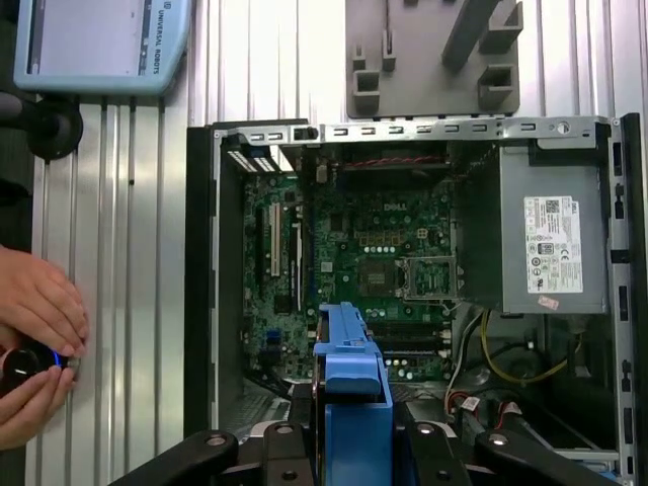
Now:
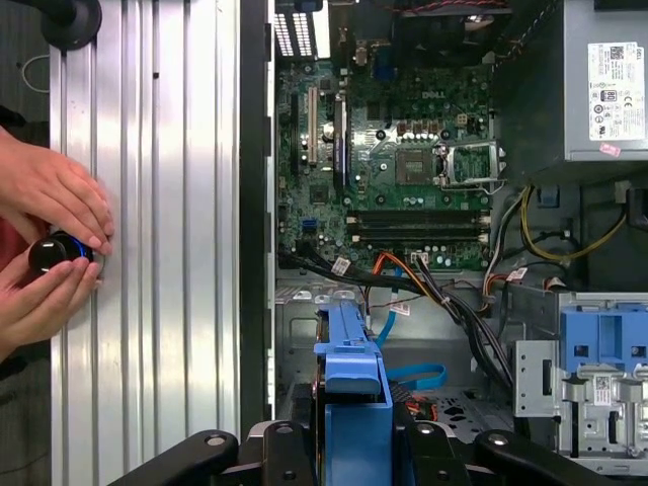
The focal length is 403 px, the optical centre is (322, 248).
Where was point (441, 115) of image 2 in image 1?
[403, 227]
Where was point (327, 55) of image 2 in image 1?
[290, 169]
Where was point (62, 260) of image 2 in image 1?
[36, 370]
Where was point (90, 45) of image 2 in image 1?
[72, 154]
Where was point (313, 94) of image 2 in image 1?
[276, 209]
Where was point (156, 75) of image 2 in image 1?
[131, 182]
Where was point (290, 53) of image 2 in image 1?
[253, 170]
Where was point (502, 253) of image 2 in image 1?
[465, 365]
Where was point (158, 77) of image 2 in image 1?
[133, 184]
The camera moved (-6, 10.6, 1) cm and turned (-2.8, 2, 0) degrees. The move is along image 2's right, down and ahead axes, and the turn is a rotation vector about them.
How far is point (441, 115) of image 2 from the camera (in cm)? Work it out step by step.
Same point in image 1: (403, 227)
Lens distortion: small
Without the rotation = (403, 227) rotated by (2.8, -2, 0) degrees = (389, 207)
Parallax in y = 207 − 115 = 92 px
Pixels from centre = 207 − 248 = -41 px
Depth = (focal length × move down − pixels from centre × move ahead) ÷ parallax = (403 × 10.6 − (-41) × 1) ÷ 92 = (4271.8 − (-41)) ÷ 92 = 4312.8 ÷ 92 = 46.9 cm
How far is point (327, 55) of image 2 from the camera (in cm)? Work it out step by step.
Same point in image 1: (290, 169)
Lens distortion: small
Without the rotation = (290, 169) rotated by (2.8, -2, 0) degrees = (275, 148)
Parallax in y = 148 − 55 = 93 px
Pixels from centre = 148 − 248 = -100 px
Depth = (focal length × move down − pixels from centre × move ahead) ÷ parallax = (403 × 10.6 − (-100) × 1) ÷ 93 = (4271.8 − (-100)) ÷ 93 = 4371.8 ÷ 93 = 47.0 cm
